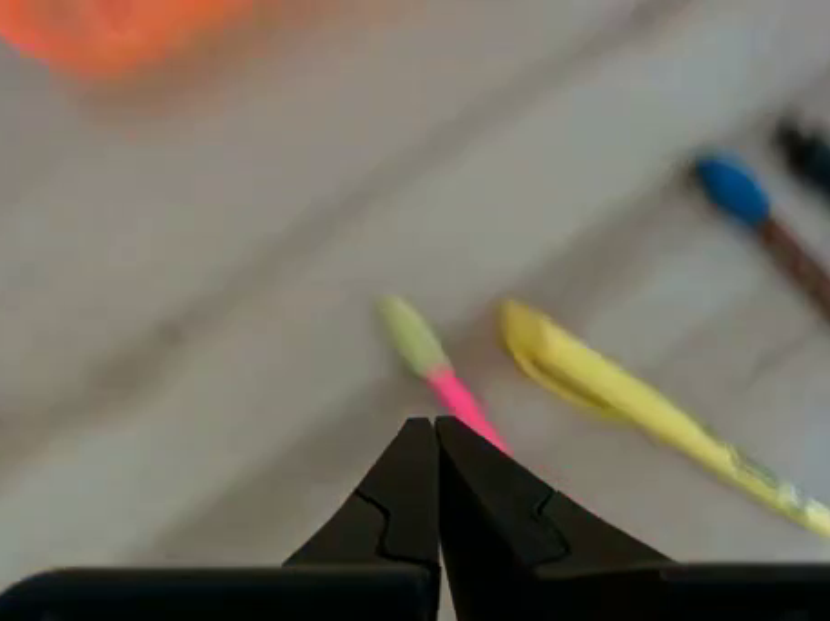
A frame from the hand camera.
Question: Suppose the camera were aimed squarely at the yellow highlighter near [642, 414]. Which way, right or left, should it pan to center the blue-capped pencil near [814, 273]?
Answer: right

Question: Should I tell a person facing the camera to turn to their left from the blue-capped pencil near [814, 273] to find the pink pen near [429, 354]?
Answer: no

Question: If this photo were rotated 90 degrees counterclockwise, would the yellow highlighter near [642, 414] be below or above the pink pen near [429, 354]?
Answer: above

